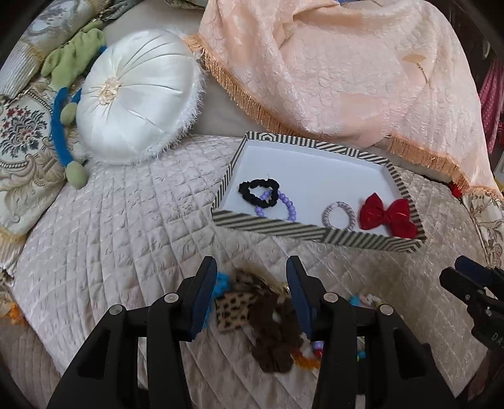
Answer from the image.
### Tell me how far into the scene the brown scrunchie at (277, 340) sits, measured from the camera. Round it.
About 15 centimeters from the camera.

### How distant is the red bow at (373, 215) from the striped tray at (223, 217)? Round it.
My estimate is 23 centimeters.

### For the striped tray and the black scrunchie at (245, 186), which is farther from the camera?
The black scrunchie.

